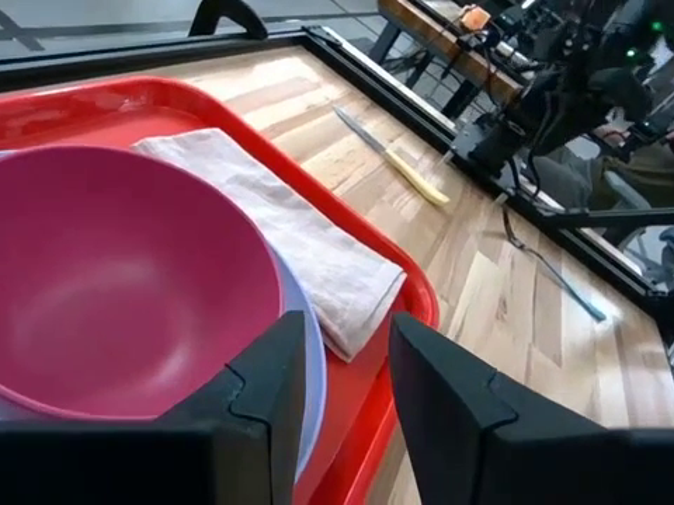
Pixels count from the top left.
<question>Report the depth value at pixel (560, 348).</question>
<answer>53.2 cm</answer>
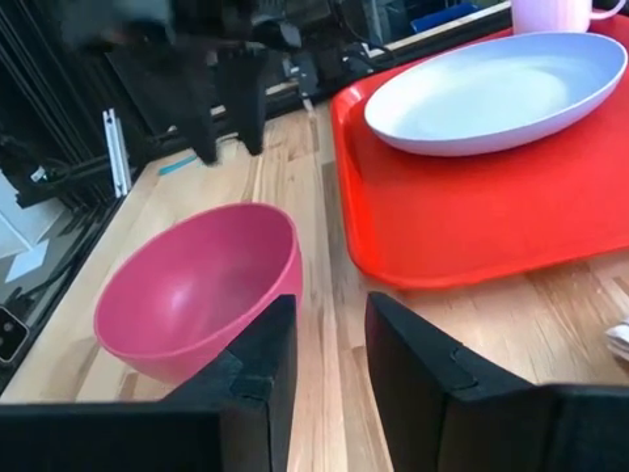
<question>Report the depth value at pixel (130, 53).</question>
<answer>23.8 cm</answer>
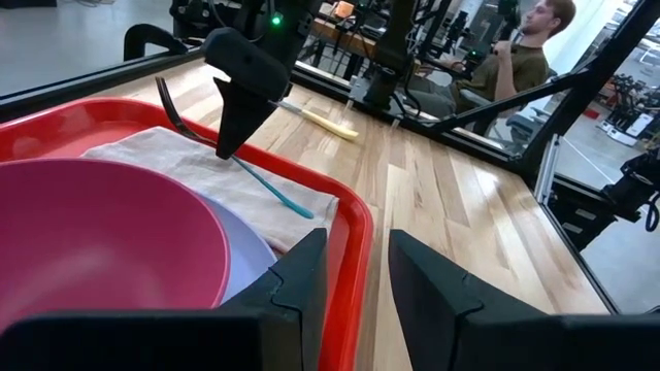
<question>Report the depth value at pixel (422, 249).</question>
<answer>8.8 cm</answer>
